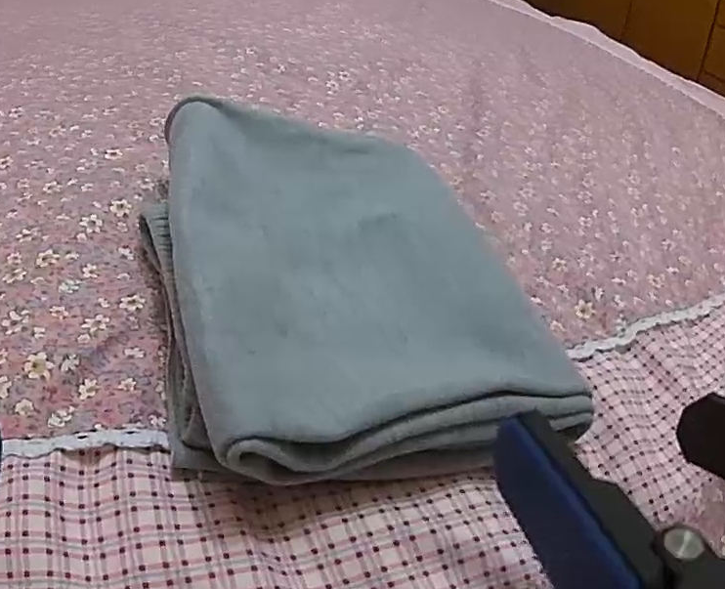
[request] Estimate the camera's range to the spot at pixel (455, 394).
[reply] 19.7 cm
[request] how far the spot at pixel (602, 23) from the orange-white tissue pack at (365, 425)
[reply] can't see any orange-white tissue pack
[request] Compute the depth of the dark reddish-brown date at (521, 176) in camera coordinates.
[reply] not in the image
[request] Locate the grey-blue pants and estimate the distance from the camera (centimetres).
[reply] (349, 287), 23.6 cm
